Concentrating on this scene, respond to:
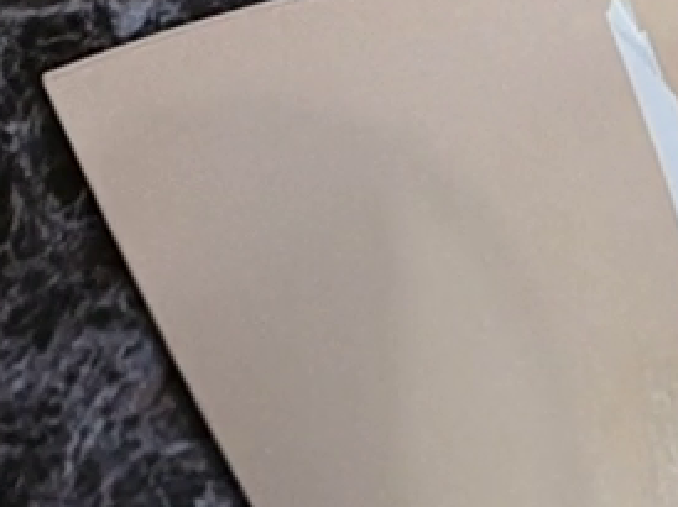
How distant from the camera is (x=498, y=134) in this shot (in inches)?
4.80

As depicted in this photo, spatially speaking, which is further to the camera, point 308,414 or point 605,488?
point 605,488

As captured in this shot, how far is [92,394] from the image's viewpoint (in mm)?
84

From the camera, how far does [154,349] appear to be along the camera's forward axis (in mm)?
89

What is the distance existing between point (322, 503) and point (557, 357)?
0.04 m

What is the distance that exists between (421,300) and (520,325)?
0.02m

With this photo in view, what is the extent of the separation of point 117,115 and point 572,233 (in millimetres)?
71

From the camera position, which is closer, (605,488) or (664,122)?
(605,488)

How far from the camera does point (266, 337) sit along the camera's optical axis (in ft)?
0.31

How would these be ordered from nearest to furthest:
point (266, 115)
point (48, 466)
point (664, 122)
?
1. point (48, 466)
2. point (266, 115)
3. point (664, 122)

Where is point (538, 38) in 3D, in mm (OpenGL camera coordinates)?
(31, 35, -132)

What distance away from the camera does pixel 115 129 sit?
90mm

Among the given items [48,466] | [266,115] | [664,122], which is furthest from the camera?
[664,122]

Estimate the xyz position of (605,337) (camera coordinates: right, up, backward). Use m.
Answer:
(0.041, -0.013, -0.127)

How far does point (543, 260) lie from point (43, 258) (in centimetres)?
7.1

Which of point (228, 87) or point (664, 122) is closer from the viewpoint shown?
point (228, 87)

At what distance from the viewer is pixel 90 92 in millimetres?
90

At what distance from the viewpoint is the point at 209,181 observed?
96 mm

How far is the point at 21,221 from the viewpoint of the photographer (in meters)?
0.08

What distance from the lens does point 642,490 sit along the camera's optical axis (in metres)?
0.12

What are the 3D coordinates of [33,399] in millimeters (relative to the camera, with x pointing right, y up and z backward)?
(-31, -14, -81)

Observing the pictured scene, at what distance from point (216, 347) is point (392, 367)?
2.4 cm

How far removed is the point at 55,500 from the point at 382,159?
58 millimetres
